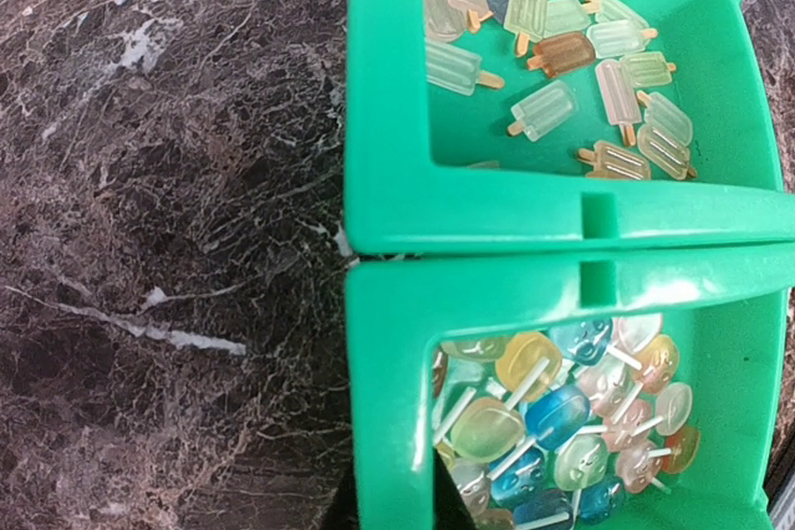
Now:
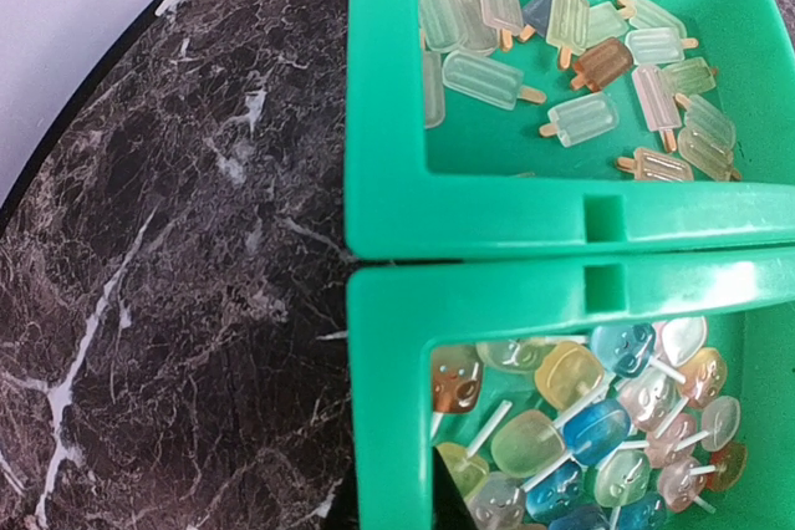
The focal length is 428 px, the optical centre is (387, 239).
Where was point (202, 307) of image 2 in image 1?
out of view
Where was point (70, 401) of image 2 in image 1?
out of view
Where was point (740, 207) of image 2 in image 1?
moved
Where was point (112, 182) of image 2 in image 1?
out of view
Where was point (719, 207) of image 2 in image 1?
moved
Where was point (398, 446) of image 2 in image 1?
moved
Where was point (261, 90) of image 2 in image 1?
out of view
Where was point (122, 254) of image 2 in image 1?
out of view
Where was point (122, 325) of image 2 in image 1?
out of view
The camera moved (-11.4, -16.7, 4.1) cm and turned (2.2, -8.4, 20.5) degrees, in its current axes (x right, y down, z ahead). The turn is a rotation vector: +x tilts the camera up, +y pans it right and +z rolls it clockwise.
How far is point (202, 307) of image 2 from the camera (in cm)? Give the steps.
In image 1: out of view, so can't triangulate
Depth ≈ 15.5 cm
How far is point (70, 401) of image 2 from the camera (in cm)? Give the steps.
In image 1: out of view, so can't triangulate
Depth ≈ 14.7 cm
